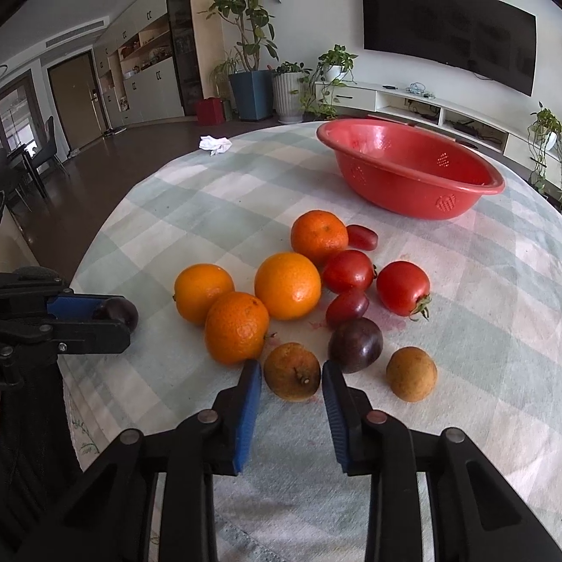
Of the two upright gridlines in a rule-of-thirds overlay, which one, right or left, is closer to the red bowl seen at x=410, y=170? Right.
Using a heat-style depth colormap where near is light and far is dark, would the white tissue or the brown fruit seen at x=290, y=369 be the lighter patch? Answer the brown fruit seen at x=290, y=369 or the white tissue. The brown fruit.
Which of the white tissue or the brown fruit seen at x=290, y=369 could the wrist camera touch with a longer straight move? The white tissue.
